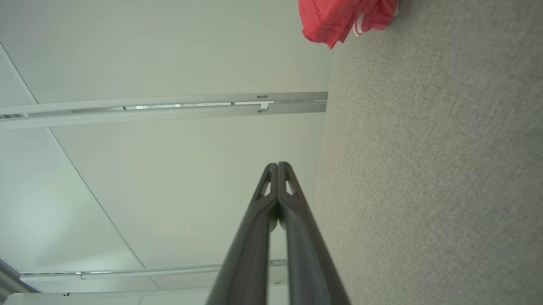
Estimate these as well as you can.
Pick the farther one: point column 129, row 40 or point column 100, row 225.
point column 100, row 225
Which has the larger depth value, point column 387, row 143 or point column 460, row 272?
point column 387, row 143
For this image, is point column 146, row 272 less than 2000 mm away from the camera?
yes
